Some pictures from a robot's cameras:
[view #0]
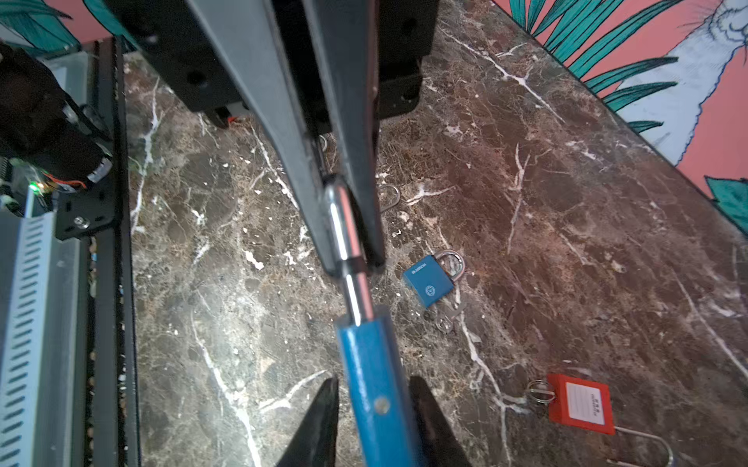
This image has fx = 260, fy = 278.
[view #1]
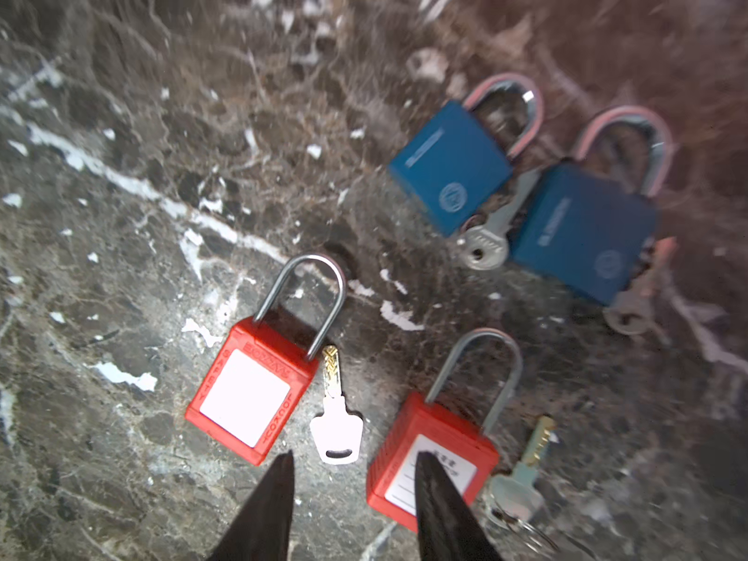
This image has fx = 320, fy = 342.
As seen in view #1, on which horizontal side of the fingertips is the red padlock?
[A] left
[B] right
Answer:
A
